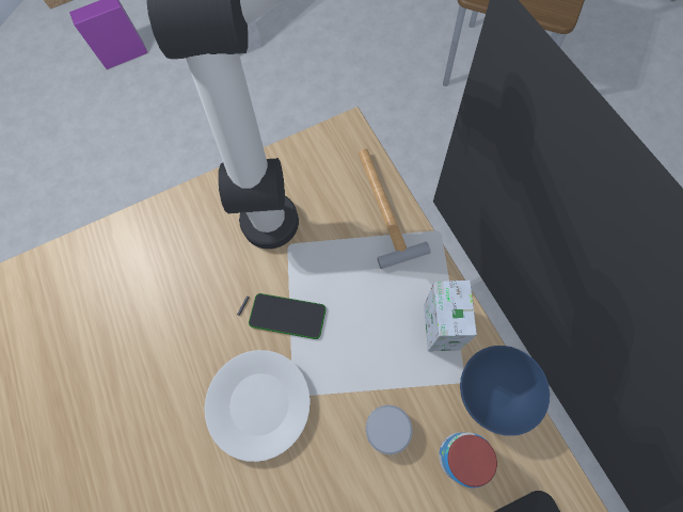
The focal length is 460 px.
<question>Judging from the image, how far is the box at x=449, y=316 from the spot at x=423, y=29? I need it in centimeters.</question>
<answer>195.2</answer>
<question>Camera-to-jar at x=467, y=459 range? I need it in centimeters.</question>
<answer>75.9</answer>
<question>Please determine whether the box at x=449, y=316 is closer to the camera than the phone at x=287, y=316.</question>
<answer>Yes</answer>
